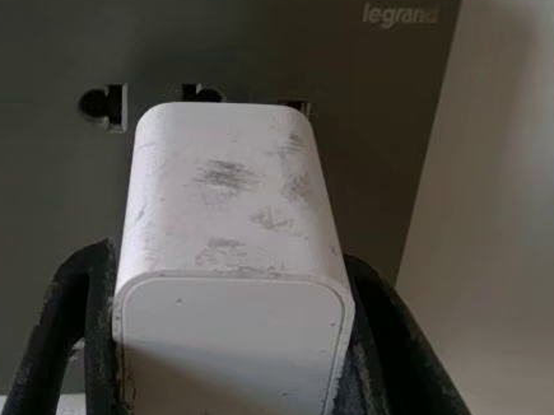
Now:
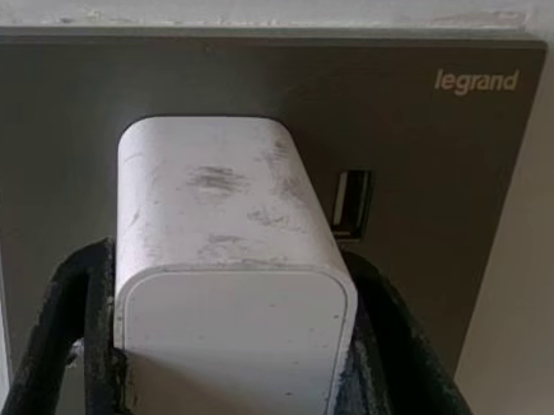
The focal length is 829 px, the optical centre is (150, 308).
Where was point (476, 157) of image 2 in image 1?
[403, 87]
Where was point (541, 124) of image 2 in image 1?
[464, 58]
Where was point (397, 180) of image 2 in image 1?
[331, 109]
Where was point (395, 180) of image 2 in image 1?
[329, 109]
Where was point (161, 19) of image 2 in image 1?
out of view
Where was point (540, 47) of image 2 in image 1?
out of view
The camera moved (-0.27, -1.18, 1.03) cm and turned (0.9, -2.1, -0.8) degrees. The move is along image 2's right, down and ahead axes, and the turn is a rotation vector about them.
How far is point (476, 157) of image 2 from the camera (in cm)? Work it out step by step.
In image 1: (403, 87)
Lens distortion: small
Corrected for the turn = (403, 87) rotated by (-0.9, 2.1, 0.8) degrees = (439, 102)
Shift in y = 102 − 157 = -55 px
Pixels from centre = 102 − 308 = -206 px
Depth = (focal length × move down − pixels from centre × move ahead) ÷ shift = (829 × (-1.18) − (-206) × 1.03) ÷ (-55) = (-978.22 − (-212.18)) ÷ (-55) = -766.04 ÷ (-55) = 13.9 cm
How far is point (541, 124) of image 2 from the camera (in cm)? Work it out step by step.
In image 1: (464, 58)
Lens distortion: small
Corrected for the turn = (464, 58) rotated by (-0.9, 2.1, 0.8) degrees = (501, 73)
Shift in y = 73 − 124 = -51 px
Pixels from centre = 73 − 308 = -235 px
Depth = (focal length × move down − pixels from centre × move ahead) ÷ shift = (829 × (-1.18) − (-235) × 1.03) ÷ (-51) = (-978.22 − (-242.05)) ÷ (-51) = -736.17 ÷ (-51) = 14.4 cm
